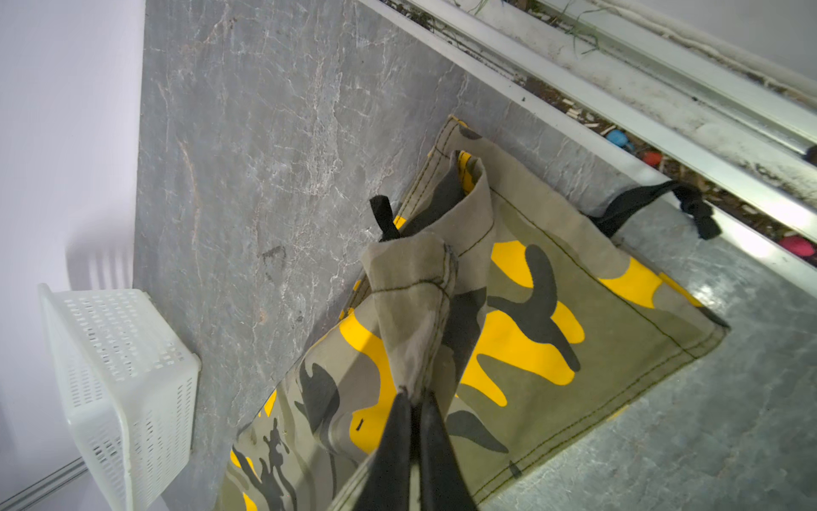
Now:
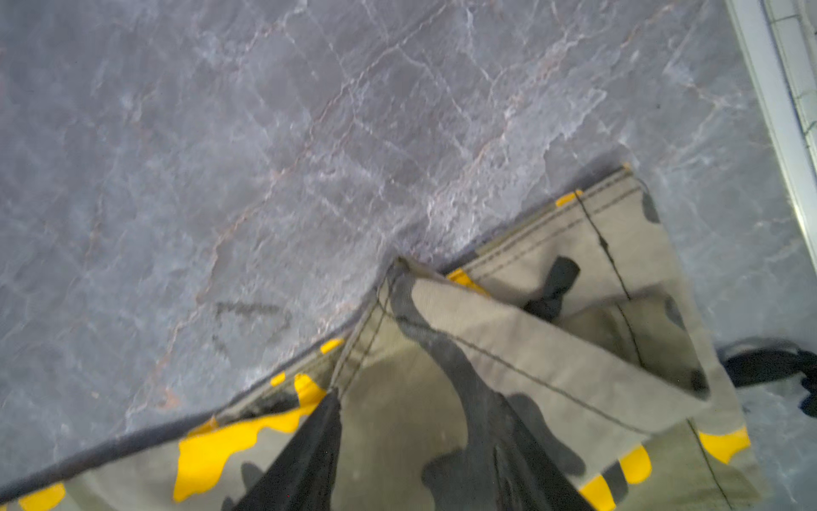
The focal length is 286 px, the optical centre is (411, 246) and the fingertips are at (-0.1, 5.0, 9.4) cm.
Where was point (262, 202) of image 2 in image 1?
[261, 198]
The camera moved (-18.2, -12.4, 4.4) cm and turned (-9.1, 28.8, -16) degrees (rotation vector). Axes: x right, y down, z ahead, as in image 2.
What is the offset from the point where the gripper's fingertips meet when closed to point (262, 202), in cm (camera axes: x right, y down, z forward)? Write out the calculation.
In image 1: (261, 198)
Lens distortion: small
With the camera's turn undone = (261, 198) rotated by (9.1, -28.8, 16) degrees = (4, 7)
Disparity in x = 4 − 262 = -258 px
Pixels from centre = 4 − 411 = -407 px
Depth = (focal length × move right − pixels from centre × move ahead) ÷ disparity = (286 × (-18.2) − (-407) × 4.4) ÷ (-258) = (-5205.2 − (-1790.8)) ÷ (-258) = -3414.4 ÷ (-258) = 13.2 cm
Right of the camera ≈ -6.9 cm
Down from the camera ≈ -1.9 cm
Offset = (right, down, depth) − fingertips = (-6.9, -1.9, 13.2) − (-0.1, 5.0, 9.4) = (-6.8, -6.9, 3.8) cm
Between the fingers? no
